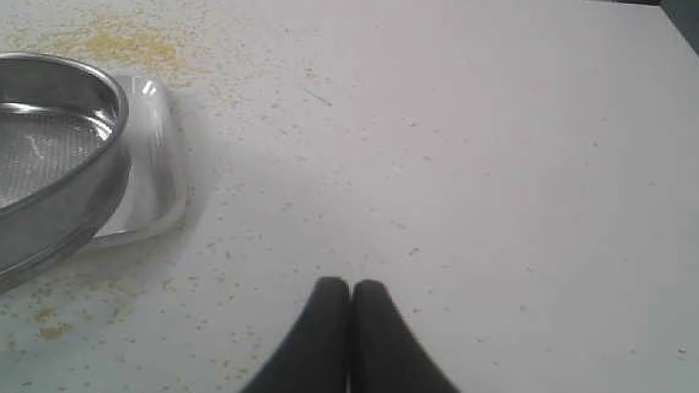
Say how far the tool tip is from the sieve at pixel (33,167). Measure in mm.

Around 338 millimetres, I'd say.

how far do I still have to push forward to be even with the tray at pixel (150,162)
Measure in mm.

Close to 285 millimetres.

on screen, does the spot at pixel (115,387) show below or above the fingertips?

In the photo, the spot at pixel (115,387) is below the fingertips.

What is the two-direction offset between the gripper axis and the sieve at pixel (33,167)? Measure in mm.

Aligning the claw with the sieve at pixel (33,167) in the gripper frame takes 199 millimetres left and 69 millimetres down.

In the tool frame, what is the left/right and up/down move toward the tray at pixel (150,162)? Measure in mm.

The sideways and vertical offset from the gripper's axis to the tray at pixel (150,162) is 132 millimetres left and 74 millimetres down.

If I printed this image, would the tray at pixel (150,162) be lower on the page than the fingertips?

No.

